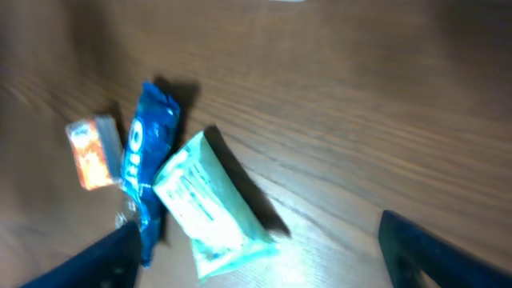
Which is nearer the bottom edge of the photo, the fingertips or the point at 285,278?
the point at 285,278

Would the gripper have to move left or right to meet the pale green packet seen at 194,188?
left

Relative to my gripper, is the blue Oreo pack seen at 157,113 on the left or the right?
left

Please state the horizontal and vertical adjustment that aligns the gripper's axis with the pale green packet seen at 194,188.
5.1 centimetres left, 5.6 centimetres down

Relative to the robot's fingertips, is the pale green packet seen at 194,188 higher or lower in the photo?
higher

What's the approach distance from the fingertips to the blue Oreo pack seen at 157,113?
15.7 centimetres

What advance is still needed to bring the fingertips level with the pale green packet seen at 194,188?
11.3 centimetres

